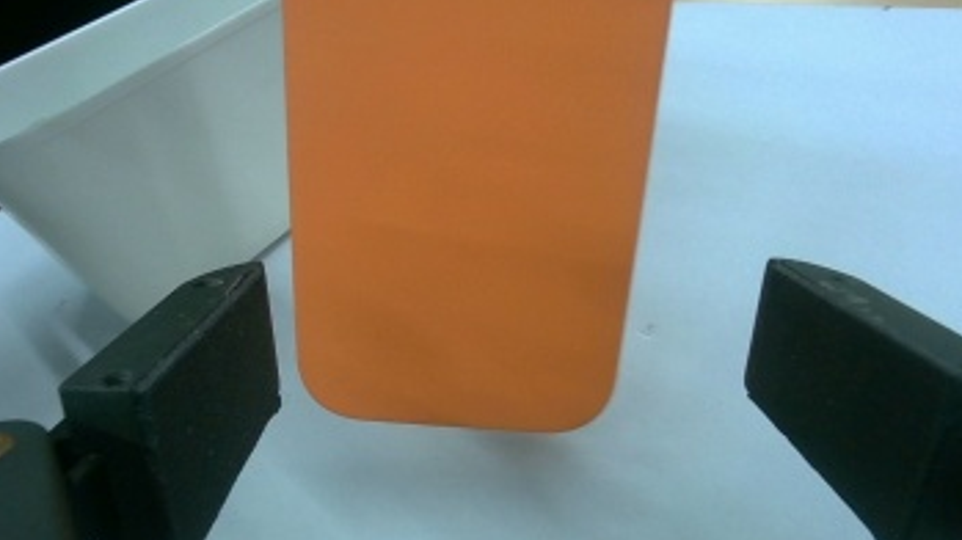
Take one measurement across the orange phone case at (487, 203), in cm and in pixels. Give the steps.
Actual size ~ 7.4 cm
Edge pixels: (293, 203), (640, 203)
Size in the image = 640 - 293 = 347 px
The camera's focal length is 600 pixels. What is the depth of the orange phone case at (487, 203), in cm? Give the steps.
Depth = focal length * actual size / size in the image = 600 * 7.4 / 347 = 12.8 cm
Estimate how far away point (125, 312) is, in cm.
24.6
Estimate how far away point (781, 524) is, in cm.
14.5
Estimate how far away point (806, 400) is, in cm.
8.2
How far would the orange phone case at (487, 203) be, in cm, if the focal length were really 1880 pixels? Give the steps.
Depth = focal length * actual size / size in the image = 1880 * 7.4 / 347 = 40.1 cm
